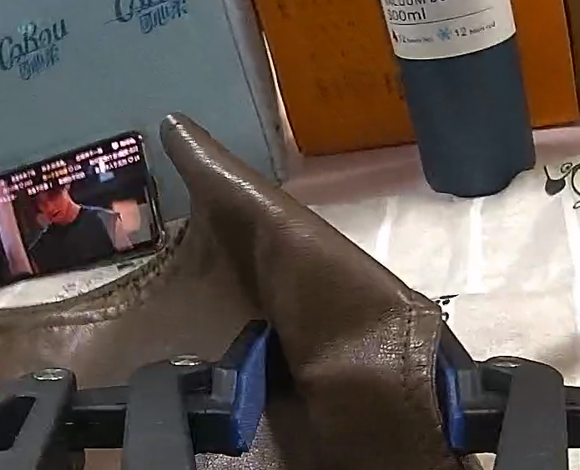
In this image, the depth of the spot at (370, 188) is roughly 36 cm.
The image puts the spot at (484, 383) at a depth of 10 cm.
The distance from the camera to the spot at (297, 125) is 42 cm.
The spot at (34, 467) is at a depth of 7 cm.
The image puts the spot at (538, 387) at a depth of 9 cm.
